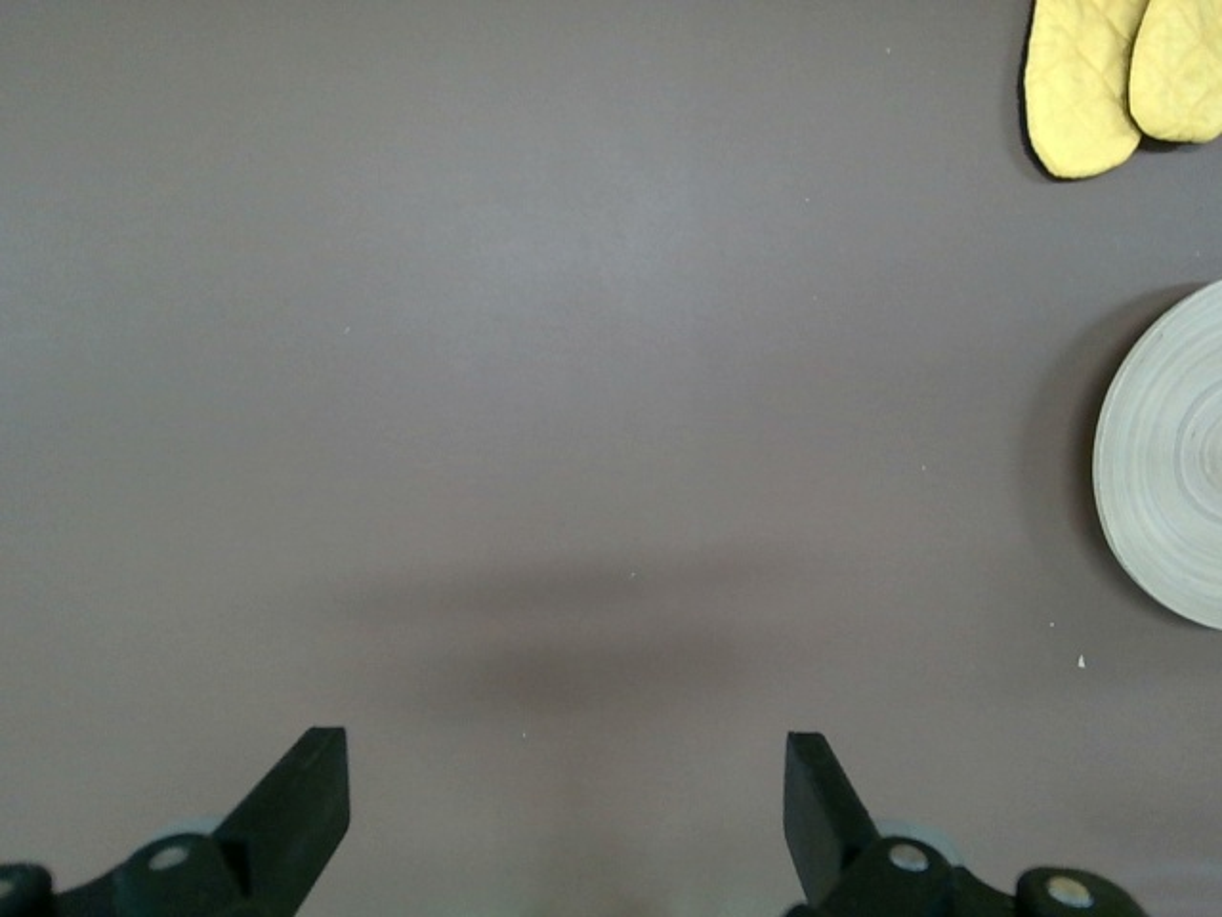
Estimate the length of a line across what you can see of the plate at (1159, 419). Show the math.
True size ≈ 22.7 cm
Edge pixels: (1158, 319), (1158, 600)
Size in pixels = 600 − 319 = 281 px
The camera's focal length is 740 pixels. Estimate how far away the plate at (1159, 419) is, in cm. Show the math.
Distance = focal length × true size ÷ size in pixels = 740 × 22.7 ÷ 281 = 59.8 cm
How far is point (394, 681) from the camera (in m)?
0.61
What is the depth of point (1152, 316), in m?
0.60
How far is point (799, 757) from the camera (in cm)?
14.0
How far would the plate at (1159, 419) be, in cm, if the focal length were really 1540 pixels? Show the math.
Distance = focal length × true size ÷ size in pixels = 1540 × 22.7 ÷ 281 = 124.4 cm
